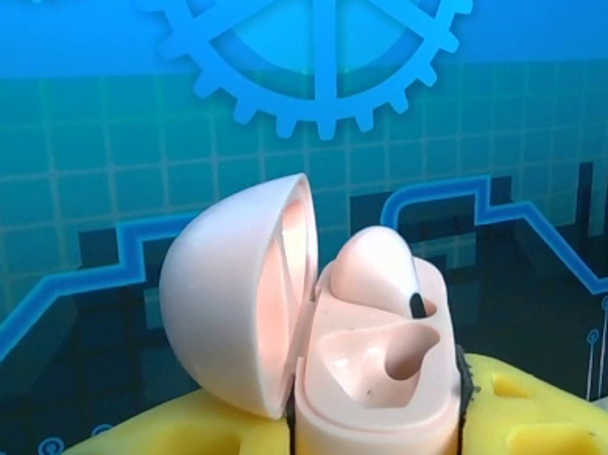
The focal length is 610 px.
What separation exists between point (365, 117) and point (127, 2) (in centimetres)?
20.5

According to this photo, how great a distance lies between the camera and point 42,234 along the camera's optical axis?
44.9 cm

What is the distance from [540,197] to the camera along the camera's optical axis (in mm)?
598

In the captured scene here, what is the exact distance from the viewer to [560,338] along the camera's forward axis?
2.178 ft

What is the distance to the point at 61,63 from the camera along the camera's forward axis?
16.56 inches

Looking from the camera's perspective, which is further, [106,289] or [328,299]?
[106,289]

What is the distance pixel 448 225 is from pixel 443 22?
0.187 metres

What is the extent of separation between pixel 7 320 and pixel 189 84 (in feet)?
0.692

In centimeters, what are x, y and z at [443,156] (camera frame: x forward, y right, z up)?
(54.5, 12.8, 6.5)

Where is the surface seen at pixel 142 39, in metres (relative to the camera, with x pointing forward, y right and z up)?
(0.433, -0.114, 0.133)

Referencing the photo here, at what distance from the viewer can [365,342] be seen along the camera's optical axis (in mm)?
82

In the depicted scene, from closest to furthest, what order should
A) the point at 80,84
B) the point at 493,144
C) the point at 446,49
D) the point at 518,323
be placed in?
the point at 80,84, the point at 446,49, the point at 493,144, the point at 518,323

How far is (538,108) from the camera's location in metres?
0.566

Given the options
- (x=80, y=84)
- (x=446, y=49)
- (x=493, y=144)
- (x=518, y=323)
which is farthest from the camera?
(x=518, y=323)

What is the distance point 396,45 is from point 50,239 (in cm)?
30.7

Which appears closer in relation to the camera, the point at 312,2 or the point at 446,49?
the point at 312,2

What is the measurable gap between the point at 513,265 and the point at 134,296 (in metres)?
0.365

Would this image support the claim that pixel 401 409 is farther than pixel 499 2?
No

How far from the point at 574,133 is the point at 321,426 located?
1.955 ft

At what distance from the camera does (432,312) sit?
0.088m

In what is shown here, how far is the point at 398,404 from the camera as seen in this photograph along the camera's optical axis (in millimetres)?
79

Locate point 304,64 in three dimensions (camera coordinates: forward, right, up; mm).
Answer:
(478, 1, 130)

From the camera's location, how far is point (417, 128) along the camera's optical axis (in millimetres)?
528
